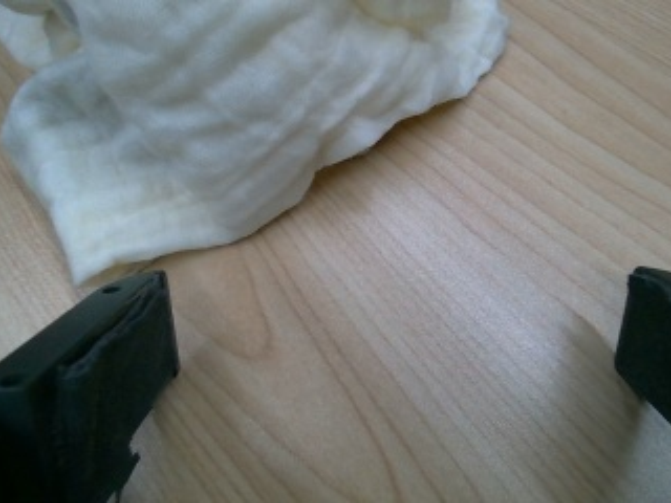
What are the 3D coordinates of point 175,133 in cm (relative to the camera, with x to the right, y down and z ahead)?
(-3.4, -2.5, 9.7)

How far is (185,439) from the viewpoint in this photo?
91 mm

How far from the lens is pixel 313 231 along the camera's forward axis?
4.37 inches

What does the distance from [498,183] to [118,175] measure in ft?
0.31

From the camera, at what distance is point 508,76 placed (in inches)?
5.22

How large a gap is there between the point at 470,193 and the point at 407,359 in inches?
1.80

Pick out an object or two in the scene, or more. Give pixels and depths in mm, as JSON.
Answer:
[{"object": "cloth", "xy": [227, 126], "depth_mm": 96}]

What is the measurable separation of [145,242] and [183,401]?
1.52 inches

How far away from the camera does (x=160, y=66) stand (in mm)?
89

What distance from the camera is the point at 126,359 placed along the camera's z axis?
66 mm

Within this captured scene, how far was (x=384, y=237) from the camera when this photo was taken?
0.11 meters

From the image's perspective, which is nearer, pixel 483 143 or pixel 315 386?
pixel 315 386

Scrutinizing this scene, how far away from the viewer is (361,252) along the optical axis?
0.11 meters

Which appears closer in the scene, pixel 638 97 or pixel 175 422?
pixel 175 422

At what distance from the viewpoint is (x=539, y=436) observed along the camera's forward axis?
88mm

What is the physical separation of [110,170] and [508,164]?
0.10m

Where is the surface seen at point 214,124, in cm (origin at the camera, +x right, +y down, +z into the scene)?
(-2.5, -2.6, 9.6)
